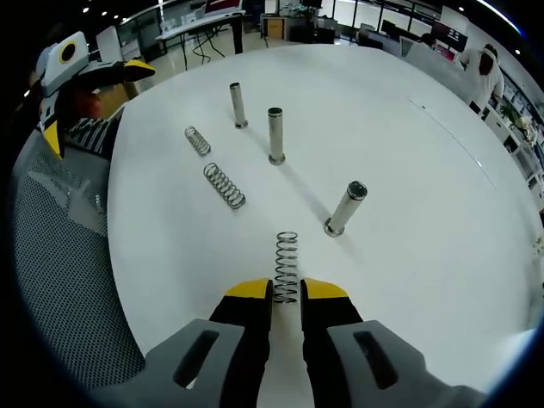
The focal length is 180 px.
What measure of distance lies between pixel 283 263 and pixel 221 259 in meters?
0.05

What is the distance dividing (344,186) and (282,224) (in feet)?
0.23

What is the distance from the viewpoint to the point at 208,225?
0.15 metres

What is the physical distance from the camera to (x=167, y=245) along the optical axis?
14.2 cm

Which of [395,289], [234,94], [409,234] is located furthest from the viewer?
[234,94]

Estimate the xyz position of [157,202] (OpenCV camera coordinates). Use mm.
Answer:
(-121, -1, 165)

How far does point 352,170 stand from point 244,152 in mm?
115

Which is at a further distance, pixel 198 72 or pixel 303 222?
pixel 198 72

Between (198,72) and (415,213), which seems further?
(198,72)

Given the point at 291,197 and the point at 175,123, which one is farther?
the point at 175,123

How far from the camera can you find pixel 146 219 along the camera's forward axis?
0.511 ft

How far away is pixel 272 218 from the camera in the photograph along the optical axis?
15.1 centimetres

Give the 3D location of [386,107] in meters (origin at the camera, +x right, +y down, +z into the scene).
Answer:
(0.205, -0.175, 0.247)

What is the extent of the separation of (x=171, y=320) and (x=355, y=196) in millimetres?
164

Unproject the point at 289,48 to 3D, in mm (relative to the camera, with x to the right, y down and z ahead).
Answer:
(53, -526, 450)

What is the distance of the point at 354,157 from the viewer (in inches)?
7.18

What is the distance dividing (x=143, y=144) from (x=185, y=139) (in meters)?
0.09

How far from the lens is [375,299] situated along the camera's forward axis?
0.11 metres

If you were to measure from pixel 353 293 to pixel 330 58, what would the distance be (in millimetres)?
576

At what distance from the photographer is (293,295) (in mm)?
118

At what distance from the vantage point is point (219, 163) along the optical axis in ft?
0.61

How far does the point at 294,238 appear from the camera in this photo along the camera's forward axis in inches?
5.55

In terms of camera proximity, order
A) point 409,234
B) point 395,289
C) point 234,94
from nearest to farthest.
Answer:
point 395,289
point 409,234
point 234,94
